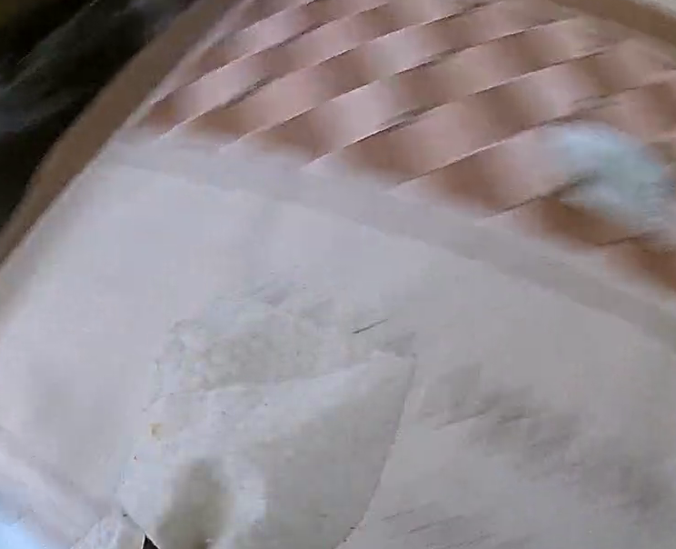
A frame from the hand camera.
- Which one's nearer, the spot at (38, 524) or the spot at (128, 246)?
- the spot at (38, 524)
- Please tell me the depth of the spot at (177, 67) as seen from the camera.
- 41.4 cm
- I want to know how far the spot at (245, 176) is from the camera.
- 33.1 cm
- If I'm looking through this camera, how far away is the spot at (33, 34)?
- 37.4 cm
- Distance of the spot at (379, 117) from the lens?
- 35.2 cm
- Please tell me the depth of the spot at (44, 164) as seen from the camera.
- 36.3 cm
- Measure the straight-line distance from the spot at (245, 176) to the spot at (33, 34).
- 22.9 cm
